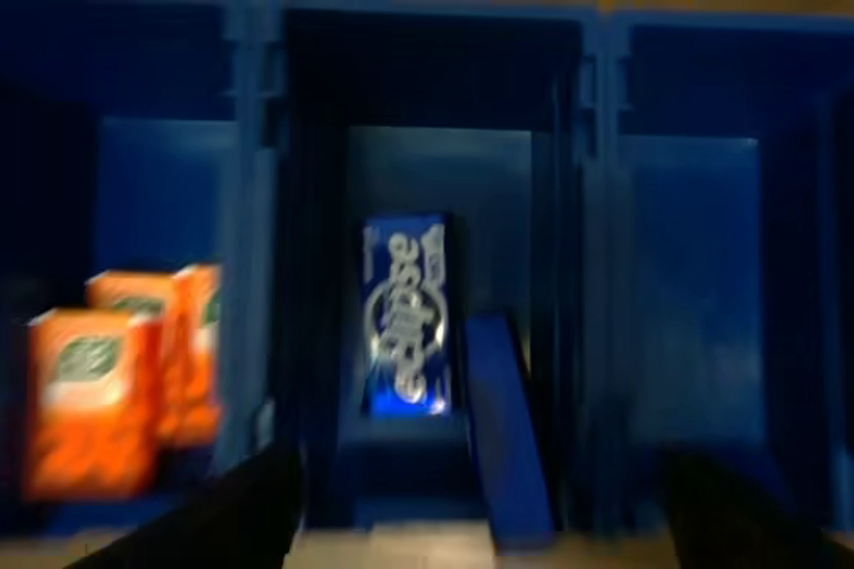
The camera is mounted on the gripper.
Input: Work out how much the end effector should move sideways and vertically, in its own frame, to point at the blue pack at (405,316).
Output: left: 3.4 centimeters, then down: 2.8 centimeters
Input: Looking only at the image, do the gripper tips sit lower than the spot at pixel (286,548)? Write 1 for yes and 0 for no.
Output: 0
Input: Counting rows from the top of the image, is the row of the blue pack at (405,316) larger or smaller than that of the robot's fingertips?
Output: smaller
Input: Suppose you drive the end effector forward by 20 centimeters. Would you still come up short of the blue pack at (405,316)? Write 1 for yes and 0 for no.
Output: 0
